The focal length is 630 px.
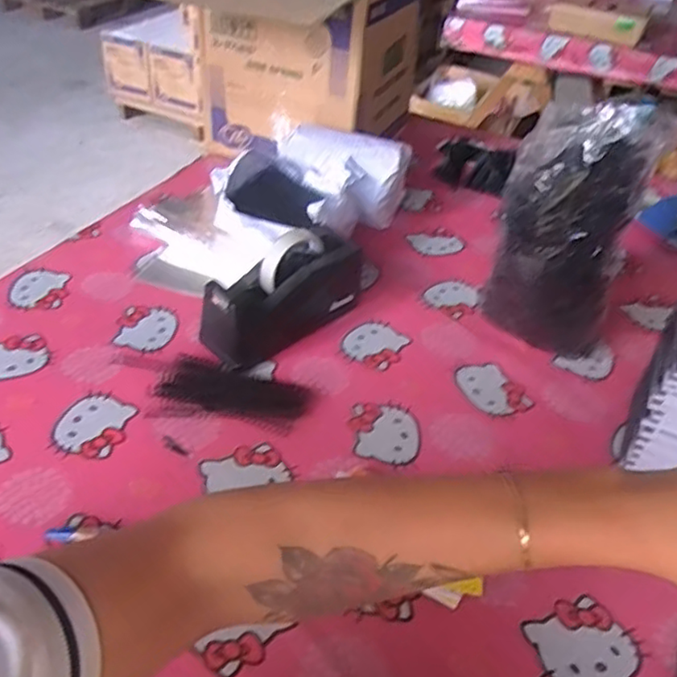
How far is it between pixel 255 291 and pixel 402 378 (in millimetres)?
198

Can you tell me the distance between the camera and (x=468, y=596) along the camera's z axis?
53.4cm

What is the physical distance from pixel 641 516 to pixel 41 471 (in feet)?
1.699

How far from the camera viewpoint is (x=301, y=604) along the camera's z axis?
1.050 feet

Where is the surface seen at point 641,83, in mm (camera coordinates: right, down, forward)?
(978, -823, 2086)

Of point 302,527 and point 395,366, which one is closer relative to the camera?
point 302,527

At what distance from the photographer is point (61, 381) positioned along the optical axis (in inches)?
26.94

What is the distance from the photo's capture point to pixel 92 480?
59.5 cm

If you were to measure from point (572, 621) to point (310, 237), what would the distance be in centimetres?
48.9

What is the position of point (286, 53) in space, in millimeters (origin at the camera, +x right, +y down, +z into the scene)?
(-83, -456, 1013)

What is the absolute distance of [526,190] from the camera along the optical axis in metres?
0.663

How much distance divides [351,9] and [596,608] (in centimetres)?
82.6

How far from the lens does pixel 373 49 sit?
998 mm

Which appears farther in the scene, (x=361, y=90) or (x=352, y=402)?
(x=361, y=90)

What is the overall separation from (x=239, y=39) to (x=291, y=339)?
1.865 ft

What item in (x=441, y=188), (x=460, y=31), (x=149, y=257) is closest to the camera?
(x=149, y=257)

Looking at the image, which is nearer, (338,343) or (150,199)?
(338,343)

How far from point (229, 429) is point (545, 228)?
1.285ft

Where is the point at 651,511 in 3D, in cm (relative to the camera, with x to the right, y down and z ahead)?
(14.9, 8.2, 30.4)

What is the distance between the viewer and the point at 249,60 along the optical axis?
1.047 meters

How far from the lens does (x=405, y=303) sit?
857 mm

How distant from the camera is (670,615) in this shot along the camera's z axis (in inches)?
21.14

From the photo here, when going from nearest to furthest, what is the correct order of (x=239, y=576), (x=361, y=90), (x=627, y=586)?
1. (x=239, y=576)
2. (x=627, y=586)
3. (x=361, y=90)
